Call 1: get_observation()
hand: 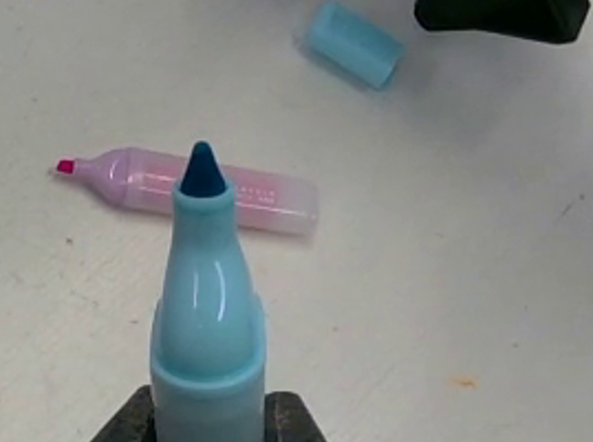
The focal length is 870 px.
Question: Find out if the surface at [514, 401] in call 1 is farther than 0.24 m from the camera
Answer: yes

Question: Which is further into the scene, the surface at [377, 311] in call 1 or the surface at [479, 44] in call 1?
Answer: the surface at [479, 44] in call 1

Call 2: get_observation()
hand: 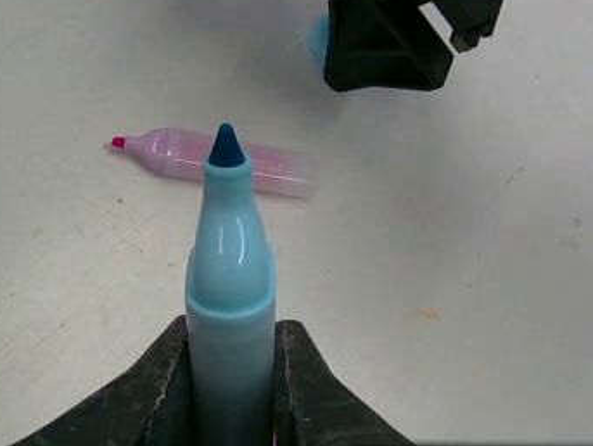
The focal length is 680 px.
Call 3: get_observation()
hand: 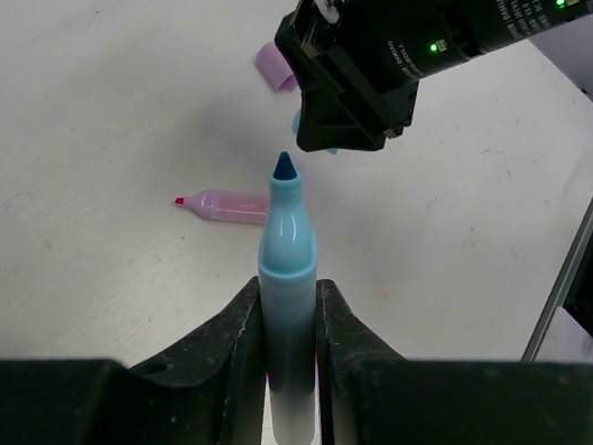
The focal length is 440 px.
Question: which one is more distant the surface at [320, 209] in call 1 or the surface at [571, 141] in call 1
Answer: the surface at [571, 141] in call 1

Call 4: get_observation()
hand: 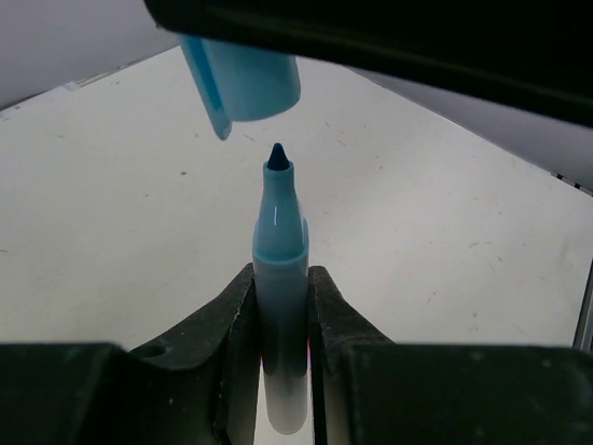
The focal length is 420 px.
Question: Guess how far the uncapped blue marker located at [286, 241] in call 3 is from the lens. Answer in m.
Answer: 0.098 m

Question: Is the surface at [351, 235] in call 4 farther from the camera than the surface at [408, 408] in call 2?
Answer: yes

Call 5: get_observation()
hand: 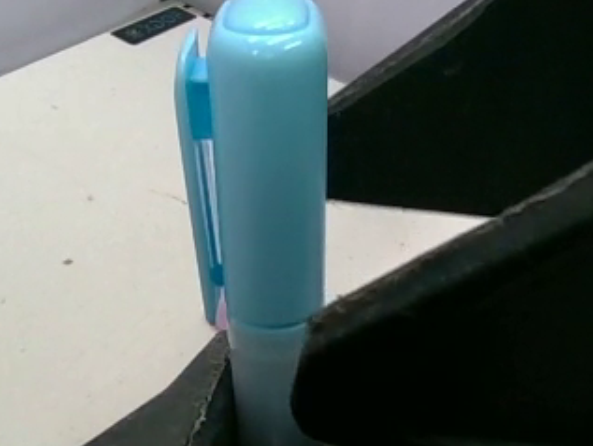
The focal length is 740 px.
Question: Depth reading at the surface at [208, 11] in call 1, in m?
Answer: 0.383 m

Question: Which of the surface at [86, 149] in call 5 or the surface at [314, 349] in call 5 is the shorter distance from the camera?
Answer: the surface at [314, 349] in call 5

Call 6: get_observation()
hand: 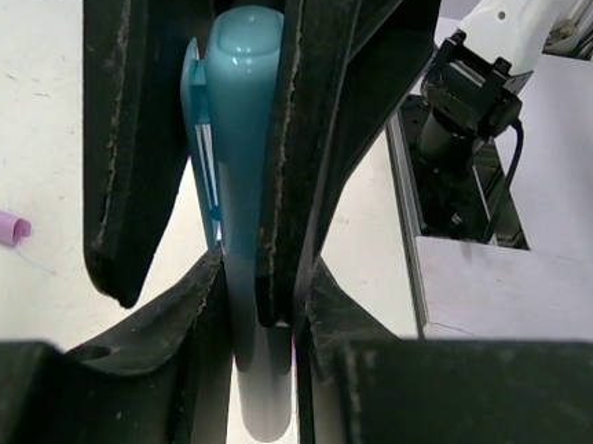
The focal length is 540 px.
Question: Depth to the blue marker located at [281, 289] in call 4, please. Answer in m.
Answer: 0.106 m

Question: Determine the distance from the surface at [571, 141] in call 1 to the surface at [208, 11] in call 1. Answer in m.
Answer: 0.188 m

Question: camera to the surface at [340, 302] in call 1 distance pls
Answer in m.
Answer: 0.355 m

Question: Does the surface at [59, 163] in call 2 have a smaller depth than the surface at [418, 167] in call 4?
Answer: yes

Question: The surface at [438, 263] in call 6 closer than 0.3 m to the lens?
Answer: no

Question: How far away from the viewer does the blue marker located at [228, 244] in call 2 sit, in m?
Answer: 0.097 m

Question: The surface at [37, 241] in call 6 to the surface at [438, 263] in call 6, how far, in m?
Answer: 0.350 m

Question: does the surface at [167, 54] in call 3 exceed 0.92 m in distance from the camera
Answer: no

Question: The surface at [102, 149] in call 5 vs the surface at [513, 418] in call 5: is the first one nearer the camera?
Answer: no

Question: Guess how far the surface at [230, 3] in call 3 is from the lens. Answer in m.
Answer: 0.436 m

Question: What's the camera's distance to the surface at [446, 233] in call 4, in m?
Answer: 0.534 m

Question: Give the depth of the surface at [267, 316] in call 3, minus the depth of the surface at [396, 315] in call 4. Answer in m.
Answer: -0.335 m

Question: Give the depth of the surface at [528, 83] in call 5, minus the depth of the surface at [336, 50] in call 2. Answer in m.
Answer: -0.215 m

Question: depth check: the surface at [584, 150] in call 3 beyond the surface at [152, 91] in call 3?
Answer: yes

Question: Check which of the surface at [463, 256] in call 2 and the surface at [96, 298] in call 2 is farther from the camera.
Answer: the surface at [463, 256] in call 2

